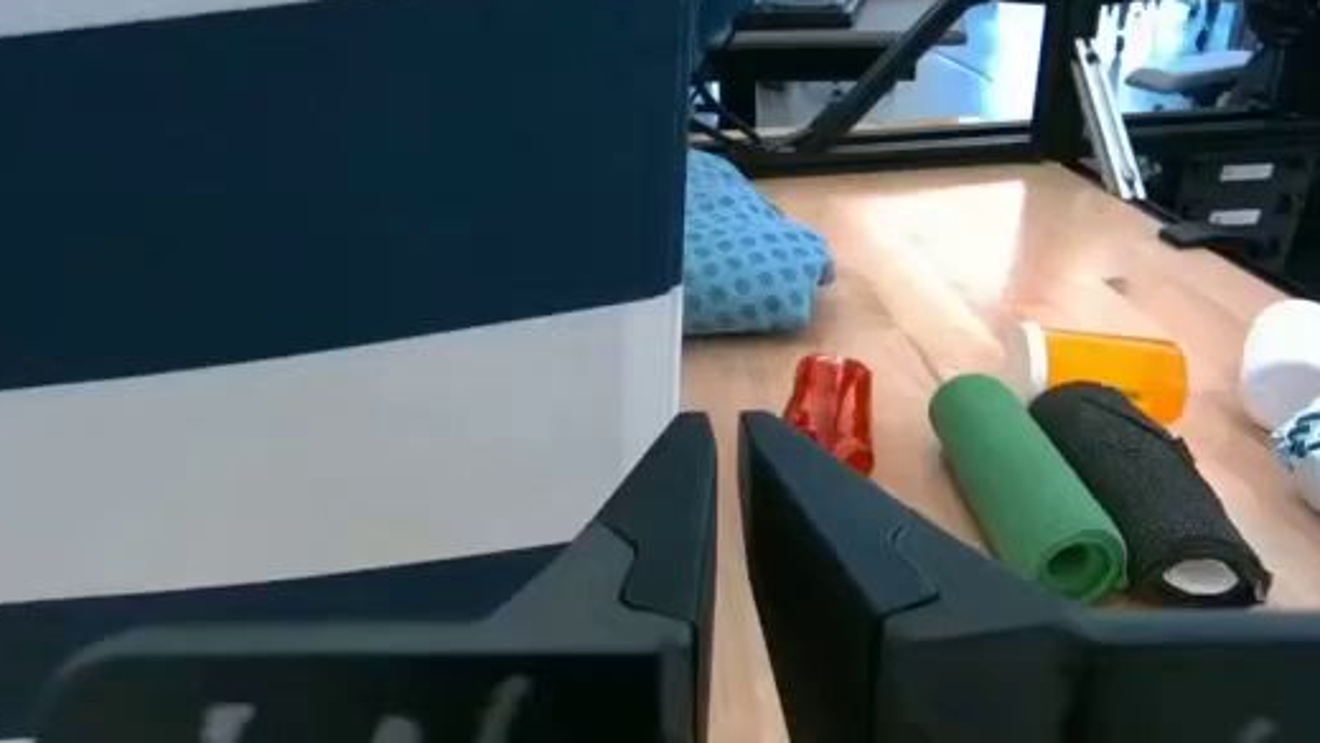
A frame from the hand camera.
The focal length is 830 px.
Longest visible extent of the green cylinder? 10.5cm.
Grasp planning: width of the green cylinder? 3.9cm.
How distant is the orange pill bottle located at (1054, 357) from the green cylinder located at (1044, 517)? 11.2cm.
Figure out whether the green cylinder or the orange pill bottle is nearer the camera. The green cylinder.
